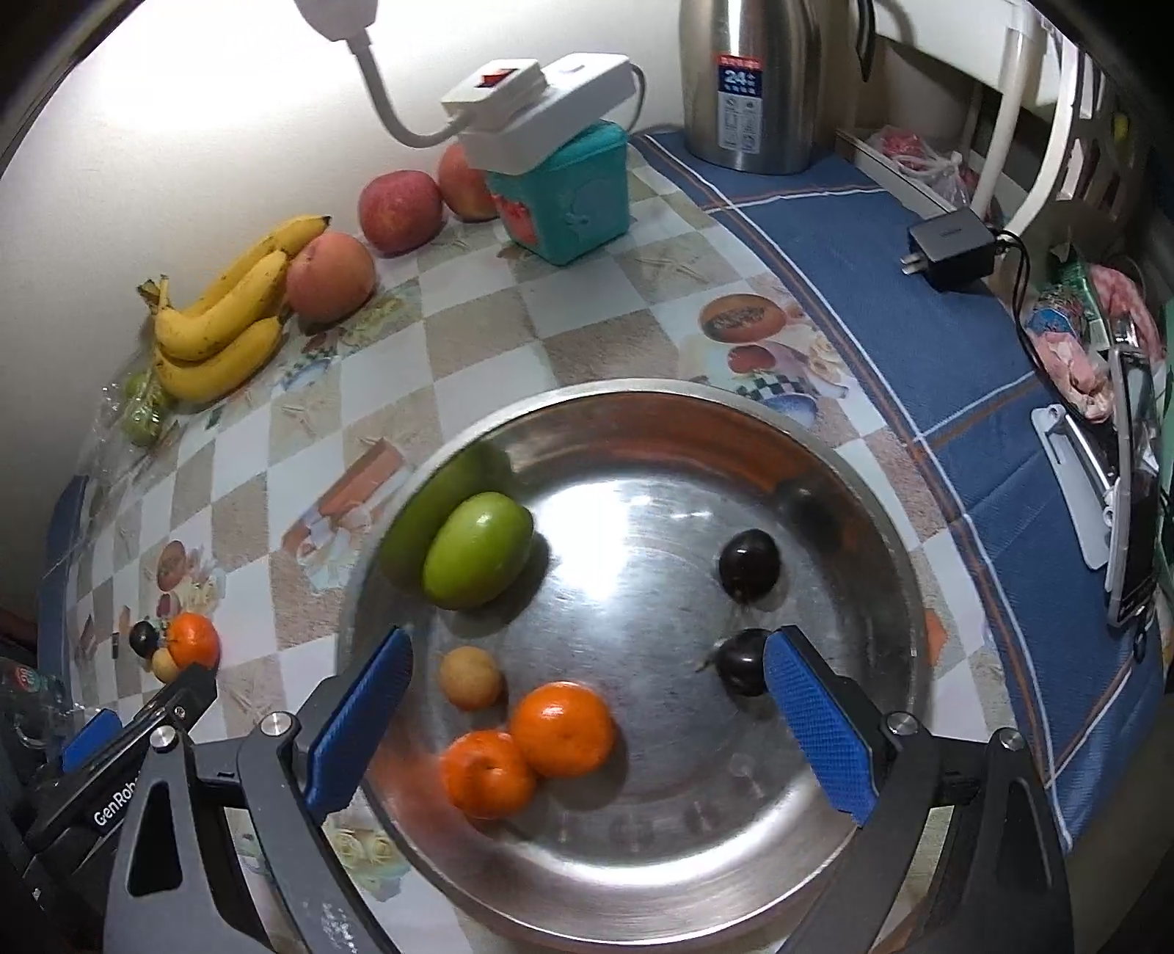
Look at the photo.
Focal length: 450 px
What is the direct line distance between the teal box at (564, 207) and the green fruit at (478, 551), in inches? Write numbers in words.
Eight inches.
Figure out whether the green fruit at (478, 551) or the teal box is nearer the camera.
The green fruit.
What's the depth of the steel bowl in this frame, in inches? Write numbers in words.
Six inches.
Please check if the green fruit at (478, 551)'s width goes beyond 0.68 inches. Return a boolean.
True
